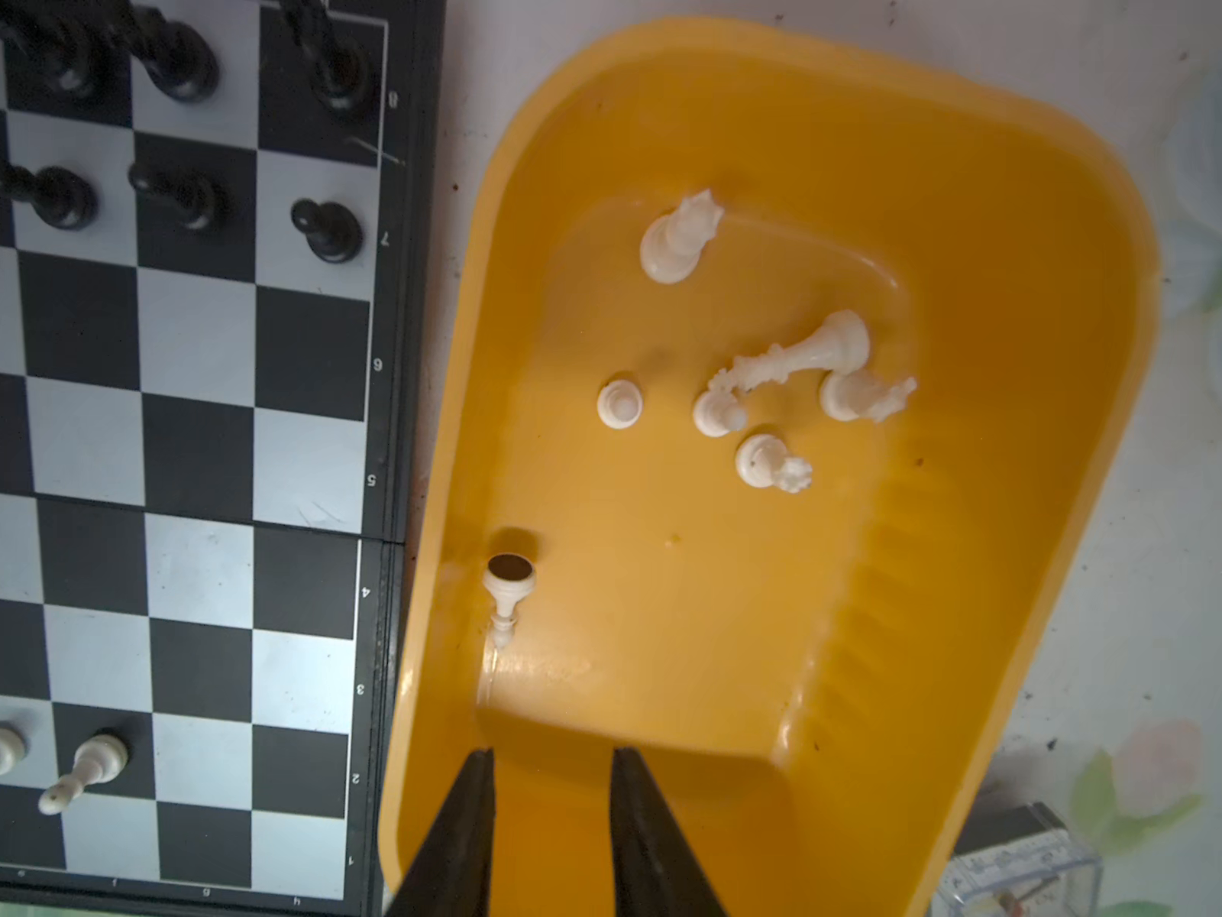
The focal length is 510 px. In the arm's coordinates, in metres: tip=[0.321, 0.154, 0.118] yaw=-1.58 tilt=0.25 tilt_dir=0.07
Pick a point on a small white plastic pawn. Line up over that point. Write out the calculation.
Small white plastic pawn: at (675, 240)
Where the gripper would land: (551, 565)
Offset right in the picture ≈ 0.036 m
Offset up in the picture ≈ 0.102 m
Picture right, in the arm's axes = (cos(yaw), sin(yaw)) = (cos(-1.58), sin(-1.58)) = (-0.009, -1.000)
Picture up, in the arm's axes = (-sin(yaw), cos(yaw)) = (1.000, -0.009)
Move = offset right × picture right + offset up × picture up = 0.036 × (-0.009, -1.000) + 0.102 × (1.000, -0.009) = (0.102, -0.037) m
Target = tip + move = (0.321, 0.154) + (0.102, -0.037) = (0.423, 0.117) m
Distance to move = √(0.102² + (-0.037)²) = 0.109 m
Lined up before the move (within 0.02 m)? 0.109 ≥ 0.02, so no
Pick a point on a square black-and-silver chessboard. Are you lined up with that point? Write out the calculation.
Square black-and-silver chessboard: at (125, 399)
Where the gripper would land: (551, 565)
Offset right in the picture ≈ -0.136 m
Offset up in the picture ≈ 0.060 m
Picture right, in the arm's axes = (cos(yaw), sin(yaw)) = (cos(-1.58), sin(-1.58)) = (-0.009, -1.000)
Picture up, in the arm's axes = (-sin(yaw), cos(yaw)) = (1.000, -0.009)
Move = offset right × picture right + offset up × picture up = -0.136 × (-0.009, -1.000) + 0.060 × (1.000, -0.009) = (0.061, 0.135) m
Target = tip + move = (0.321, 0.154) + (0.061, 0.135) = (0.382, 0.289) m
Distance to move = √(0.061² + 0.135²) = 0.148 m
Lined up (within 0.02 m)? 0.148 ≥ 0.02, so no
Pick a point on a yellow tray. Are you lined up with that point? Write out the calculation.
Yellow tray: at (803, 641)
Where the gripper would land: (551, 565)
Offset right in the picture ≈ 0.098 m
Offset up in the picture ≈ -0.029 m
Picture right, in the arm's axes = (cos(yaw), sin(yaw)) = (cos(-1.58), sin(-1.58)) = (-0.009, -1.000)
Picture up, in the arm's axes = (-sin(yaw), cos(yaw)) = (1.000, -0.009)
Move = offset right × picture right + offset up × picture up = 0.098 × (-0.009, -1.000) + (-0.029) × (1.000, -0.009) = (-0.030, -0.098) m
Target = tip + move = (0.321, 0.154) + (-0.030, -0.098) = (0.291, 0.056) m
Distance to move = √((-0.030)² + (-0.098)²) = 0.102 m
Lined up (within 0.02 m)? 0.102 ≥ 0.02, so no
